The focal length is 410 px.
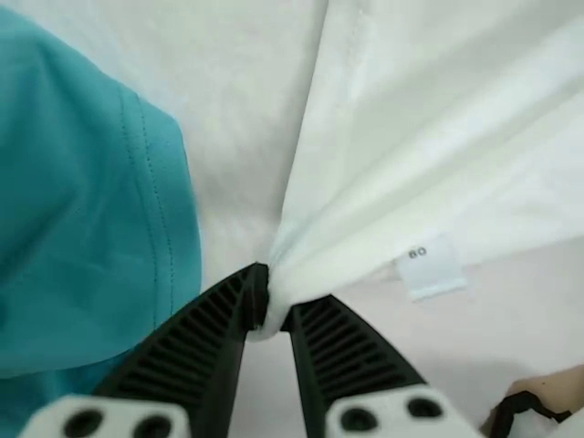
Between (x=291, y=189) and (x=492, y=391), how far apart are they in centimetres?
15.1

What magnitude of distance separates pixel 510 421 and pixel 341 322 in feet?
0.56

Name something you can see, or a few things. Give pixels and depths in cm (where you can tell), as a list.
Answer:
- white shirt [401,137]: 15.9 cm
- teal shirt [82,210]: 16.8 cm
- small sewn label [424,271]

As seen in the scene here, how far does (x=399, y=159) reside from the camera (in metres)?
0.16

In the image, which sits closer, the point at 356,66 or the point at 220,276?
the point at 356,66

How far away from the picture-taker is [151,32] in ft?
0.50

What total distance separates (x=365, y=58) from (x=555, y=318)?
0.15 meters

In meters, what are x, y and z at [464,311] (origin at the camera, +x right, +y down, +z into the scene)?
(0.080, 0.044, 0.193)

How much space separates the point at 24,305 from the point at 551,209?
220 millimetres

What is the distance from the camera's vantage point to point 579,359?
202 mm

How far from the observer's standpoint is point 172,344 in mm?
94

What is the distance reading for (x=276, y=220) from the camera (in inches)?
7.01

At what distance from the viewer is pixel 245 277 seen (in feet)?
0.41

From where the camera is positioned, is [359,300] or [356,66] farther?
[359,300]

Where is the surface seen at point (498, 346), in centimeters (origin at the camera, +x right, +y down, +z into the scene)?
(10.0, 6.2, 20.0)

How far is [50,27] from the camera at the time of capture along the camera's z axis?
0.496 feet

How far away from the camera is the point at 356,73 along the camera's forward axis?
153mm

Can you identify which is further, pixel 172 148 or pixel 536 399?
pixel 536 399
